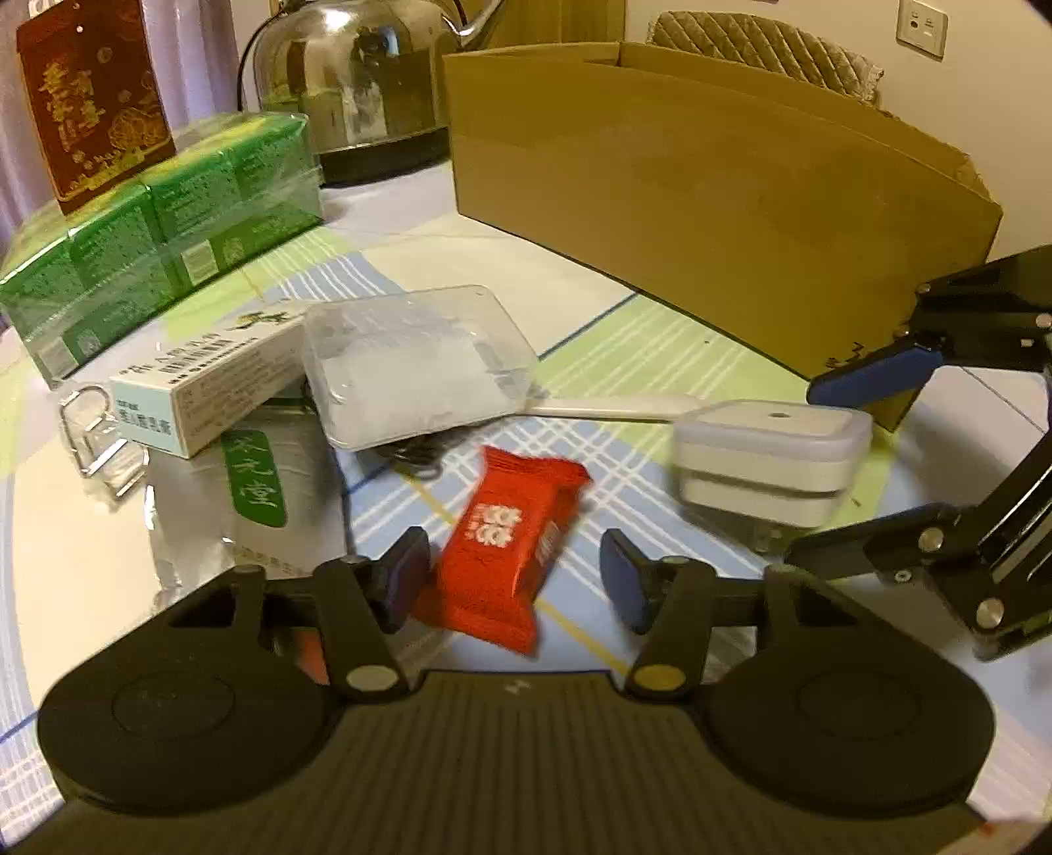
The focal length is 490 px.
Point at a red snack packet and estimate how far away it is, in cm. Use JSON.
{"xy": [509, 549], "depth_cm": 13.7}
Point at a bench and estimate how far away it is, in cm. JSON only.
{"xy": [657, 342], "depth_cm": 24.5}
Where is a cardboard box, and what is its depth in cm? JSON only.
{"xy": [710, 191], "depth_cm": 20.3}
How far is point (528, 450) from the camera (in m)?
0.199
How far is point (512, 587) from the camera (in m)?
0.131
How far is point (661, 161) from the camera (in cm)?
21.1
